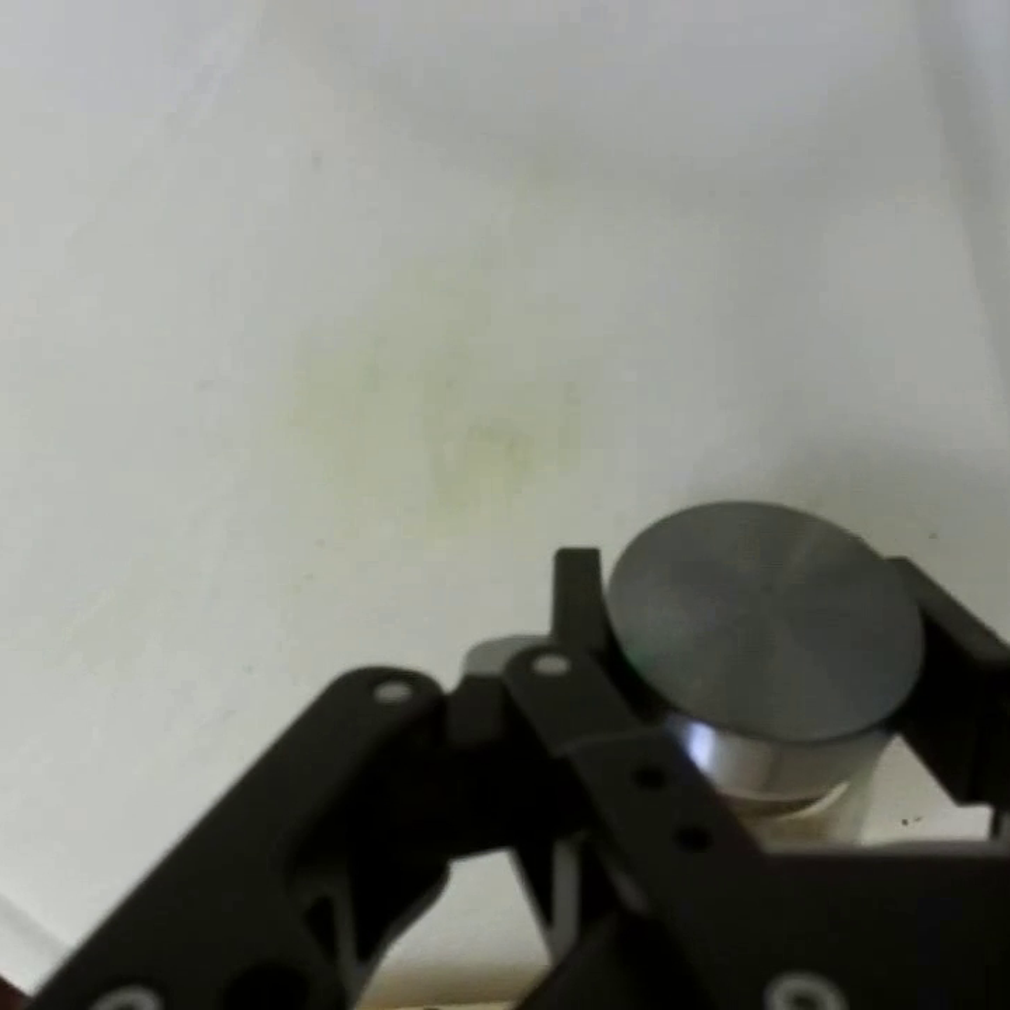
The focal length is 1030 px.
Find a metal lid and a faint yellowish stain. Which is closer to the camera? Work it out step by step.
Metal lid: pixel (768, 616), depth ≈ 13.8 cm
Faint yellowish stain: pixel (480, 455), depth ≈ 19.4 cm
Depths: 13.8 < 19.4
Closer: metal lid
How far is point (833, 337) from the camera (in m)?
0.189
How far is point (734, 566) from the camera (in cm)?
14.5
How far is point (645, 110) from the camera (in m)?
0.164
